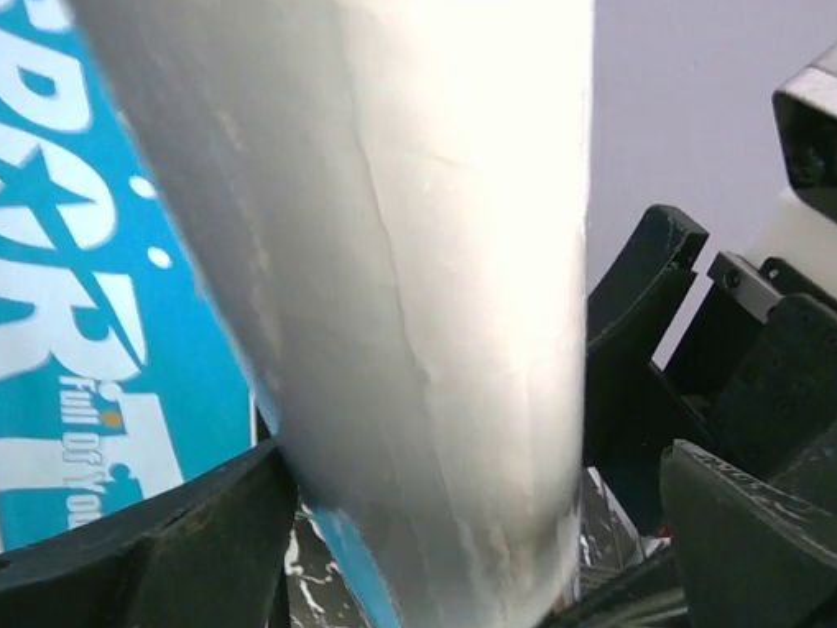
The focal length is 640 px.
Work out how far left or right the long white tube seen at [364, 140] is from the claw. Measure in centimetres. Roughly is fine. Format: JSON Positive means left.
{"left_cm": 1}
